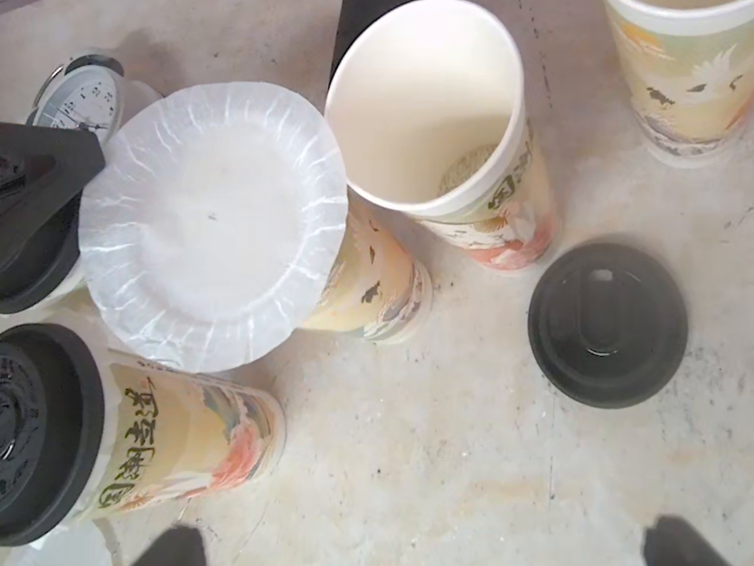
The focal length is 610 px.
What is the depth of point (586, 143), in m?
0.40
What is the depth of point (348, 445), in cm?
40.2
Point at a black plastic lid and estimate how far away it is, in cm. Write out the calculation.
Location: (606, 320)
Edge pixels: (551, 381), (664, 269)
Span in pixels = sqrt((664 - 551)^2 + (381 - 269)^2) = 159 px
True span: about 8.7 cm
Distance from the camera = focal length * true span / span in pixels = 610 * 8.7 / 159 = 33.4 cm
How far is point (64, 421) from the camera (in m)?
0.26
